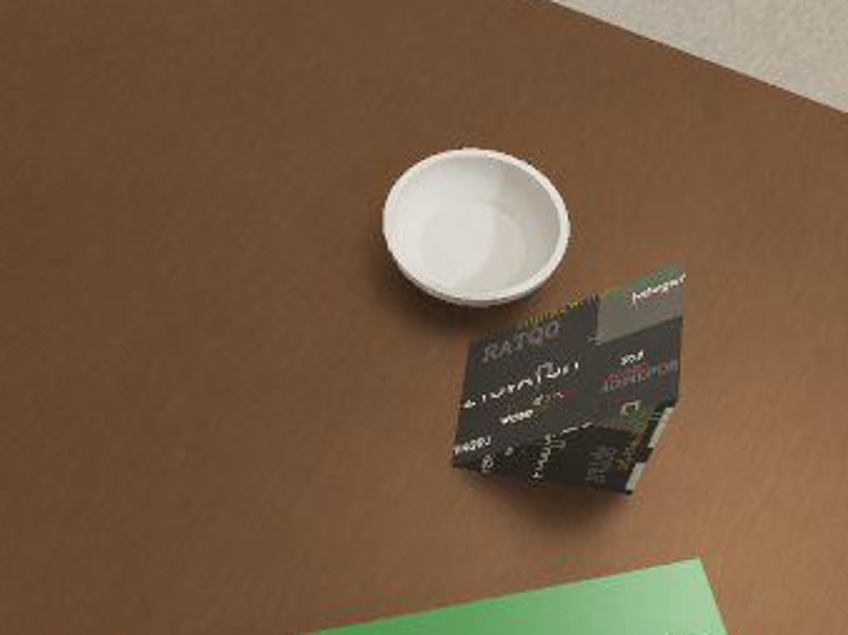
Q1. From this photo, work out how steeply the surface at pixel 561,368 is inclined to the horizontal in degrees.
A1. 49 degrees

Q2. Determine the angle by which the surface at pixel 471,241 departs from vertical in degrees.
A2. 90 degrees

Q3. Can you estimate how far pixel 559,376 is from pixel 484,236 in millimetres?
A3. 102 mm

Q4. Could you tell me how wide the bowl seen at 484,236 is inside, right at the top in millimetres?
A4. 73 mm

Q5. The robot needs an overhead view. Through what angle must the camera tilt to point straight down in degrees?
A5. 32 degrees

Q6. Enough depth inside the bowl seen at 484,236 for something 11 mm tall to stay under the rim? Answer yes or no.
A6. Yes

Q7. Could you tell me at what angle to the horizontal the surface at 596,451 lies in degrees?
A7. 90 degrees

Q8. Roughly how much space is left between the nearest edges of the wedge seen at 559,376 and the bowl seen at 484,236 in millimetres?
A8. 12 mm

